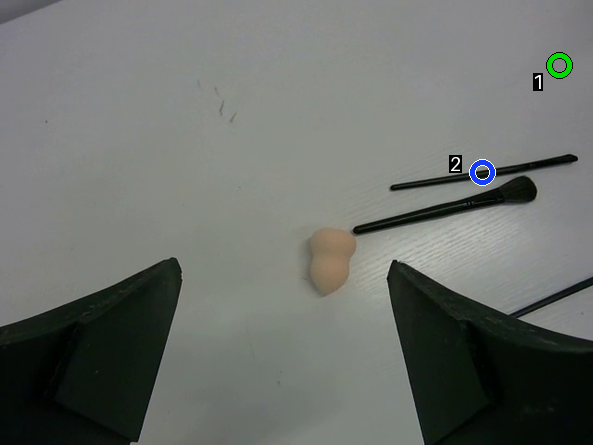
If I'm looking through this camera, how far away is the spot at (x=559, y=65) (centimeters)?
36.4
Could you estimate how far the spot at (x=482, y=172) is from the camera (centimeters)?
34.1
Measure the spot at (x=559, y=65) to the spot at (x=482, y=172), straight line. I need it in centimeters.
14.6
